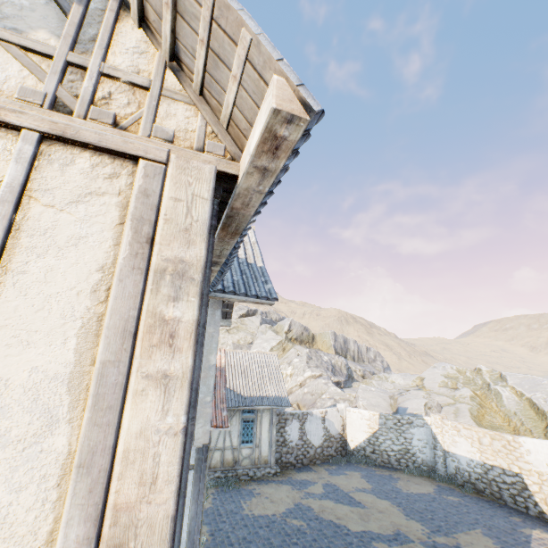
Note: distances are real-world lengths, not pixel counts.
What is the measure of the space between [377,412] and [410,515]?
721cm

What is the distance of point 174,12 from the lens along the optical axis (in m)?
2.12

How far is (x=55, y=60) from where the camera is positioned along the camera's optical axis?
6.87 ft

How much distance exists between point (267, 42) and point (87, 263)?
174cm

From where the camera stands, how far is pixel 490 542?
978 centimetres

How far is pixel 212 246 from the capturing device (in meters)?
2.31

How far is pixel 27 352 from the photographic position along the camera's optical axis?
151 cm

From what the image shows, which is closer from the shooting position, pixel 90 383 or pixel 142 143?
pixel 90 383

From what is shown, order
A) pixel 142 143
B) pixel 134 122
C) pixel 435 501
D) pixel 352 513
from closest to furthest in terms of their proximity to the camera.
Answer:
pixel 142 143 → pixel 134 122 → pixel 352 513 → pixel 435 501

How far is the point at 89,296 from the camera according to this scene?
169 centimetres

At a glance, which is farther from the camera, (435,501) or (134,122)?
(435,501)

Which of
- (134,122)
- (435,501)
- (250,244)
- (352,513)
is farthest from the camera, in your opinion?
(435,501)

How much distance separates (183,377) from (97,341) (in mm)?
530

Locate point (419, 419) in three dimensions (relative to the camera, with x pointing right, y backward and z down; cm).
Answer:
(879, -1714, 886)

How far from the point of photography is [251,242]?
29.2 ft

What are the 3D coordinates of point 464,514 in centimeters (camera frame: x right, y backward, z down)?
(790, -1167, 998)

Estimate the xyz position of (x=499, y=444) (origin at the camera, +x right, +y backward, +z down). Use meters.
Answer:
(10.68, -13.37, 8.11)

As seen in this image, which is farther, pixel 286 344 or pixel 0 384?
pixel 286 344

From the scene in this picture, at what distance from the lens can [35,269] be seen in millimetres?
1630

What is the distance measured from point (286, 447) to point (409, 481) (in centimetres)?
670

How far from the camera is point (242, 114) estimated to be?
224 centimetres

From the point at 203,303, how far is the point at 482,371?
29082 mm

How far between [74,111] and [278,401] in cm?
1641
